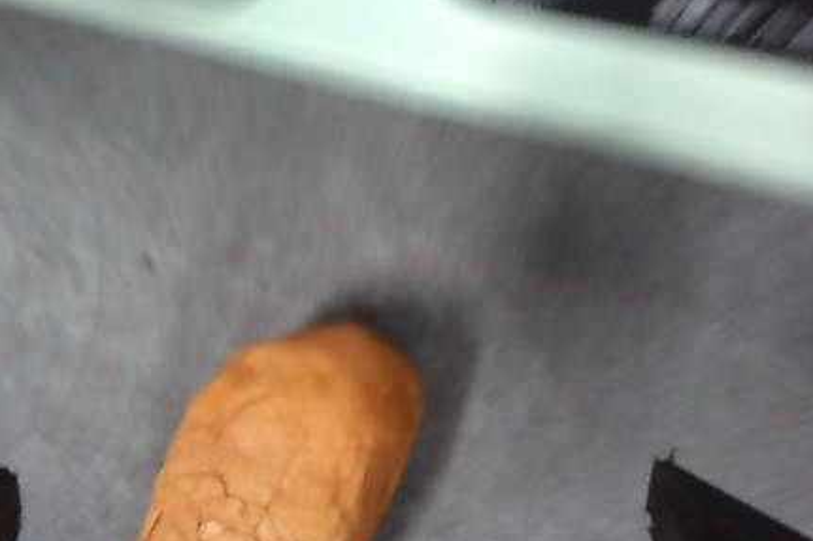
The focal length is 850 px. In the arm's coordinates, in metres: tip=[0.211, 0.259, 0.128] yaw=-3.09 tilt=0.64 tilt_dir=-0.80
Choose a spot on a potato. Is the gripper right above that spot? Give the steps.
Potato: pixel (289, 451)
Where the gripper would land: (510, 442)
Offset right in the picture ≈ -0.038 m
Offset up in the picture ≈ -0.001 m
Picture right, in the arm's axes = (cos(yaw), sin(yaw)) = (cos(-3.09), sin(-3.09)) = (-0.999, -0.052)
Picture up, in the arm's axes = (-sin(yaw), cos(yaw)) = (0.052, -0.999)
Move = offset right × picture right + offset up × picture up = -0.038 × (-0.999, -0.052) + (-0.001) × (0.052, -0.999) = (0.038, 0.003) m
Goal = tip + move = (0.211, 0.259) + (0.038, 0.003) = (0.249, 0.262) m
Length of the move = √(0.038² + 0.003²) = 0.038 m
Lined up (within 0.02 m)? 0.038 ≥ 0.02, so no
